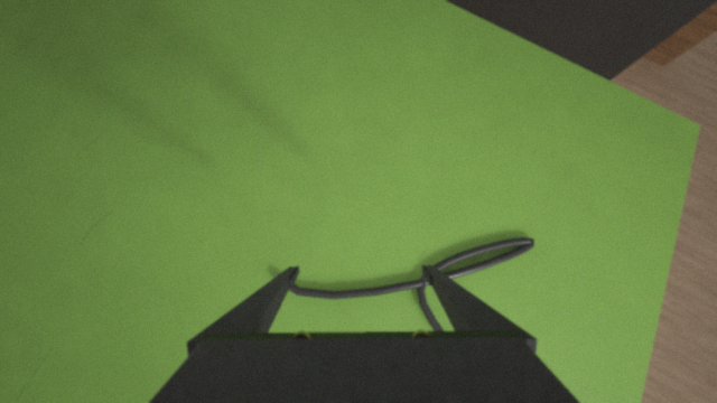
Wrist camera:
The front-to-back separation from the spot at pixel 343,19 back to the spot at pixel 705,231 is 764 millimetres.
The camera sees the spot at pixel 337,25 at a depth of 286 millimetres.
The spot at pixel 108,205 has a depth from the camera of 223 millimetres.
